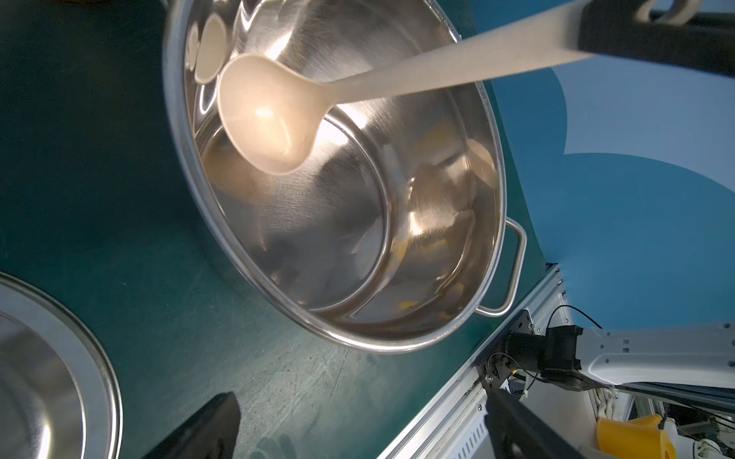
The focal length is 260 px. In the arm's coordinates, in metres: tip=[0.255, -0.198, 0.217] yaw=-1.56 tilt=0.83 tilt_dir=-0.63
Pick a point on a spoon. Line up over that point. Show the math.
Spoon: at (274, 106)
Where the gripper would land: (254, 324)
Gap right in the image ≈ -0.014 m, after correcting for the viewing angle (in raw pixels, the point is right of the landing spot)
Gap up in the image ≈ 0.165 m
Image right, in the arm's axes = (cos(yaw), sin(yaw)) = (cos(-1.56), sin(-1.56)) = (0.011, -1.000)
Image up, in the arm's axes = (-sin(yaw), cos(yaw)) = (1.000, 0.011)
Move = gap right × image right + gap up × image up = -0.014 × (0.011, -1.000) + 0.165 × (1.000, 0.011) = (0.165, 0.016) m
Target = tip + move = (0.255, -0.198) + (0.165, 0.016) = (0.420, -0.182) m
Length of the move = √(0.165² + 0.016²) = 0.166 m
Lined up to begin with (within 0.02 m)? 0.166 ≥ 0.02, so no
